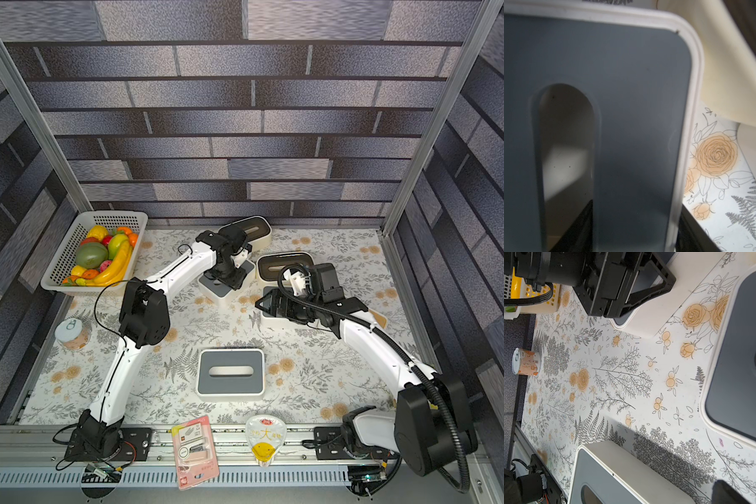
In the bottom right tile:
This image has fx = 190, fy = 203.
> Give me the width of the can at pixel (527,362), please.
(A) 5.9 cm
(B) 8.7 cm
(B) 8.7 cm
